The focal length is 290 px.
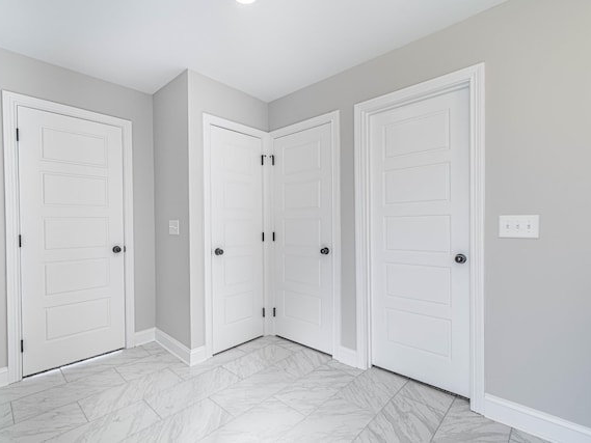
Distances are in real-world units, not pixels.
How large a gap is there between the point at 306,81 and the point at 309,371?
2.51 m

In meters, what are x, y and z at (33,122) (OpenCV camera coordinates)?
(-2.08, -0.78, 2.21)

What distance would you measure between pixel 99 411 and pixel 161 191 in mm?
1808

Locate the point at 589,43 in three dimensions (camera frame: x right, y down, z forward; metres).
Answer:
(1.50, -0.92, 1.53)

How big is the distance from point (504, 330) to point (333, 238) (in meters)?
1.28

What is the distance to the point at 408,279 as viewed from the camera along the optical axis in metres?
2.20

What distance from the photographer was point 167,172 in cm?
270

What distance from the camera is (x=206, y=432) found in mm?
1643

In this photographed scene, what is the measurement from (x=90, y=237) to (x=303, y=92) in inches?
92.7

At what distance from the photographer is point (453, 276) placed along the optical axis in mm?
2008

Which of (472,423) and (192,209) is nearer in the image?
(472,423)

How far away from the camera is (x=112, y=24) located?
185 cm

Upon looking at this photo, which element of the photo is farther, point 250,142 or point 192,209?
point 250,142

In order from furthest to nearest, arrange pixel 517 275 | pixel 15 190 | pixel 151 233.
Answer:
pixel 151 233
pixel 15 190
pixel 517 275

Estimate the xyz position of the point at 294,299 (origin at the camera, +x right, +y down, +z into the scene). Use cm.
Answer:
(-2, 77, 286)

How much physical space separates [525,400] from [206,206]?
8.35 feet

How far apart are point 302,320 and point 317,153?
160 centimetres

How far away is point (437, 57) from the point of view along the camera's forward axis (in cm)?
199

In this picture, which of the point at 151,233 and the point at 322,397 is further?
the point at 151,233

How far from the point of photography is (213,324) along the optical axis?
2588 mm

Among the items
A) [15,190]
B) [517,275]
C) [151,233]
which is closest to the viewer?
[517,275]

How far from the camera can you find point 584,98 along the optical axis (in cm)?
155

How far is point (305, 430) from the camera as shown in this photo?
1.67 m
